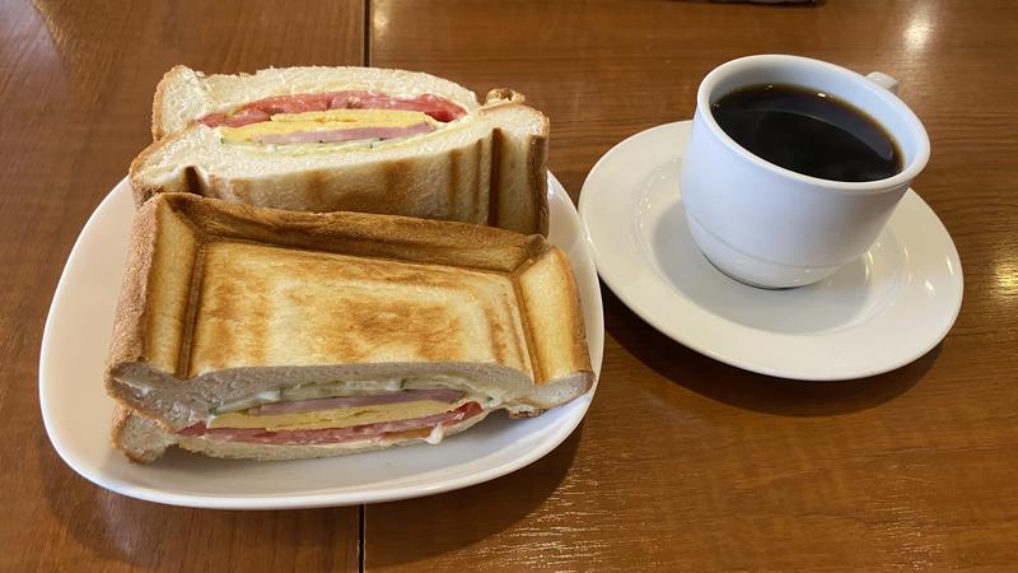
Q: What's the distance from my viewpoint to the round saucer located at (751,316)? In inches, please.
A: 15.8
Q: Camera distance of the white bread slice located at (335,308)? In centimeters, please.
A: 35.3
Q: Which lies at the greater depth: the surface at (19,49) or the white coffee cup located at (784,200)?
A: surface at (19,49)
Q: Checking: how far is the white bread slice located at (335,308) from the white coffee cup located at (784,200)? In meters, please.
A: 0.154
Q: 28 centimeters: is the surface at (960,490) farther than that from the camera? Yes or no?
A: Yes.
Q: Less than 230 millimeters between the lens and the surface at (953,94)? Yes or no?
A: No.
